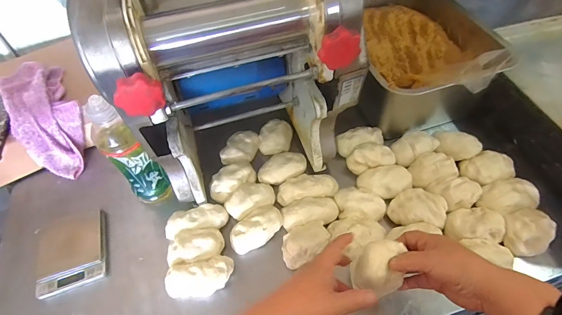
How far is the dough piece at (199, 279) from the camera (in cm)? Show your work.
Endpoints: (164, 286), (233, 270)
True size ≈ 10.7 cm
Apparent size = √((233 − 164)² + (286 − 270)²) = 71 px
Focal length ≈ 320 px
Distance from the camera = focal length × true size ÷ apparent size = 320 × 10.7 ÷ 71 = 48.2 cm
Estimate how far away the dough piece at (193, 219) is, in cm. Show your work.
Endpoints: (164, 228), (228, 213)
True size ≈ 11.1 cm
Apparent size = √((228 − 164)² + (228 − 213)²) = 66 px
Distance from the camera = focal length × true size ÷ apparent size = 320 × 11.1 ÷ 66 = 53.8 cm
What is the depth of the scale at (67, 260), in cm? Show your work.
Endpoints: (104, 211), (38, 299)
True size ≈ 18.5 cm
Apparent size = √((104 − 38)² + (299 − 211)²) = 110 px
Distance from the camera = focal length × true size ÷ apparent size = 320 × 18.5 ÷ 110 = 53.8 cm
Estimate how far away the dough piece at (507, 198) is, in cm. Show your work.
Endpoints: (475, 203), (539, 192)
True size ≈ 10.8 cm
Apparent size = √((539 − 475)² + (203 − 192)²) = 65 px
Distance from the camera = focal length × true size ÷ apparent size = 320 × 10.8 ÷ 65 = 53.2 cm
